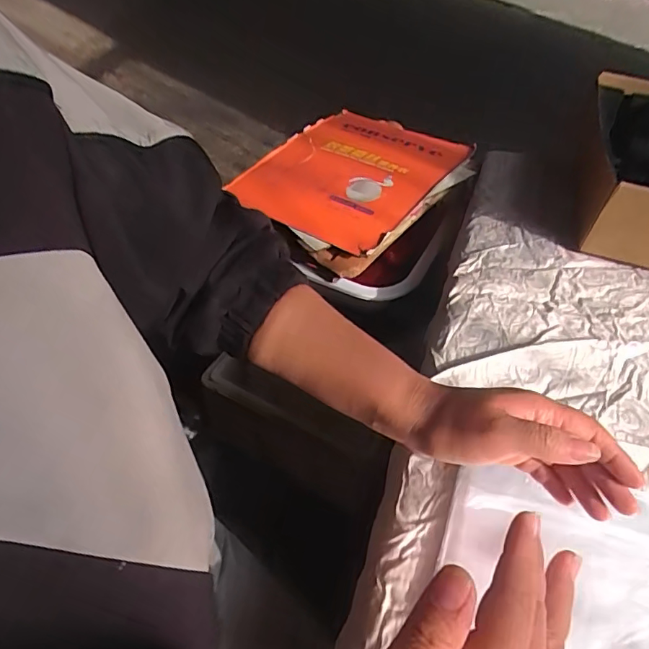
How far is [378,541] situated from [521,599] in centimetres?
17.4

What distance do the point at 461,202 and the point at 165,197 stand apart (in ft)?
1.789

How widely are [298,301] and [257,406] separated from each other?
0.541 metres

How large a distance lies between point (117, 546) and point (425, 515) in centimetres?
23.3

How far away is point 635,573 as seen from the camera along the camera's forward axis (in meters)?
0.326

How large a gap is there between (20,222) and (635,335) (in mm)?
510

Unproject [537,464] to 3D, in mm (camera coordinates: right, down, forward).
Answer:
(137, 90, 312)

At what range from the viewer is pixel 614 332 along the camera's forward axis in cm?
47.1

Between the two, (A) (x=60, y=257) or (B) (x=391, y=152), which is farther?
(B) (x=391, y=152)

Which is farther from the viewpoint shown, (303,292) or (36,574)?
(303,292)

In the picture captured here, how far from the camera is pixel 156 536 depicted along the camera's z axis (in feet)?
0.650

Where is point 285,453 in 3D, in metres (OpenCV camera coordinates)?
(-0.069, 0.229, 0.861)

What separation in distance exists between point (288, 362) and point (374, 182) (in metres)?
0.417

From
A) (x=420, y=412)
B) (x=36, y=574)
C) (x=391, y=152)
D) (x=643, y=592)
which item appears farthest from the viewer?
(x=391, y=152)

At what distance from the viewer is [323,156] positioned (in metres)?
0.702

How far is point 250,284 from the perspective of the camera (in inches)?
12.68

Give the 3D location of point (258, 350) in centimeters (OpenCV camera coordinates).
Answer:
(-4.5, 1.7, 33.0)

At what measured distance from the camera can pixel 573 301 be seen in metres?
0.502

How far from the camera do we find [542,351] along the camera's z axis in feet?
1.478

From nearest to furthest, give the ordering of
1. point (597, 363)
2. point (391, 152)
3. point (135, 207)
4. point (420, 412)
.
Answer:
point (135, 207) < point (420, 412) < point (597, 363) < point (391, 152)

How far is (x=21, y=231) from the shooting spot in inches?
6.86

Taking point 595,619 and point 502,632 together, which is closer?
point 502,632

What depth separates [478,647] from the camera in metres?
0.181
